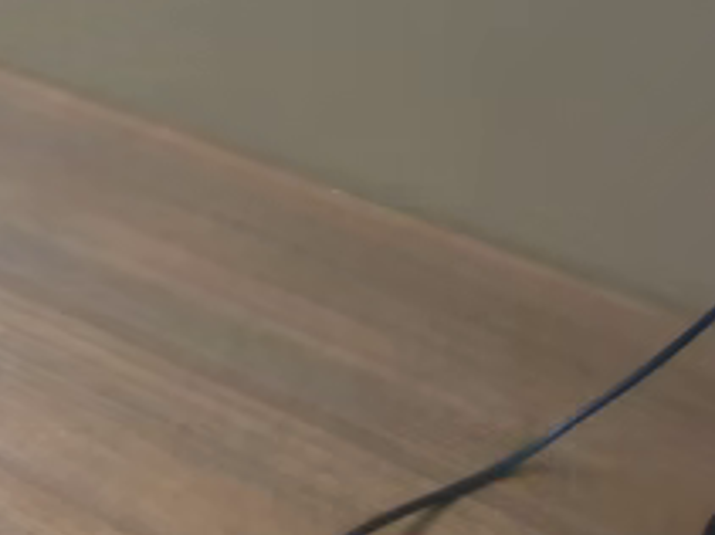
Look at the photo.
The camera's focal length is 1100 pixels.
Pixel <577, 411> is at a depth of 20 inches.
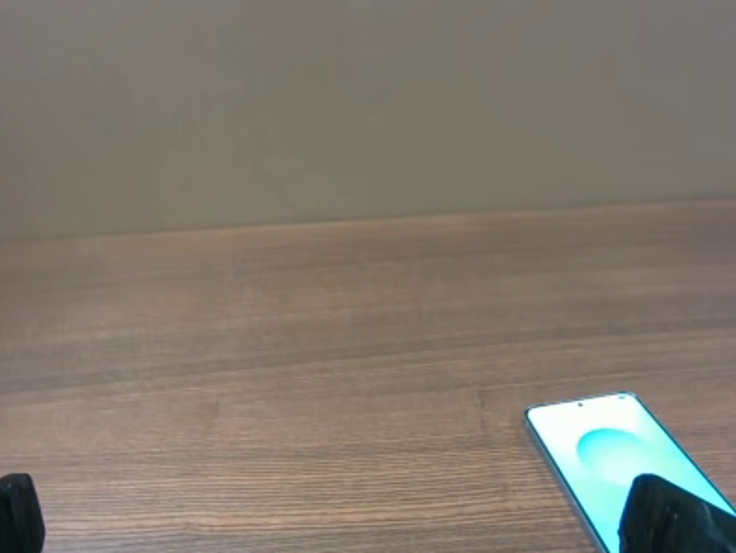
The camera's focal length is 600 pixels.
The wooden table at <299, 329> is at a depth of 18 inches.
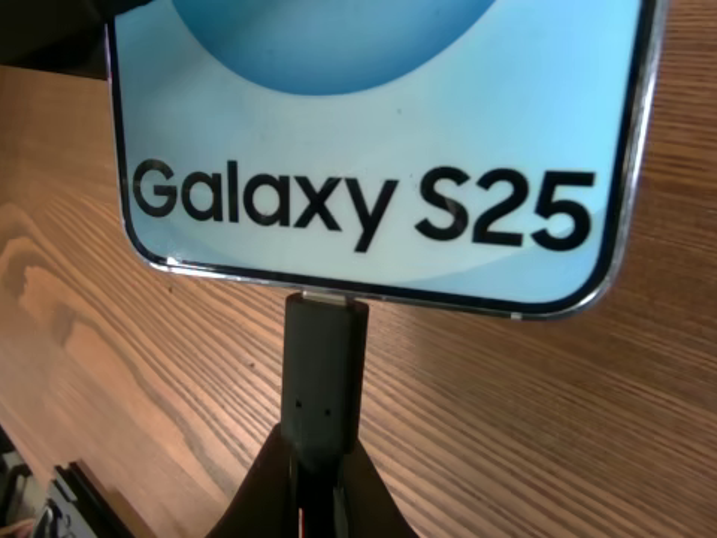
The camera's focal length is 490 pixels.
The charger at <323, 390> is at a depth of 3 inches.
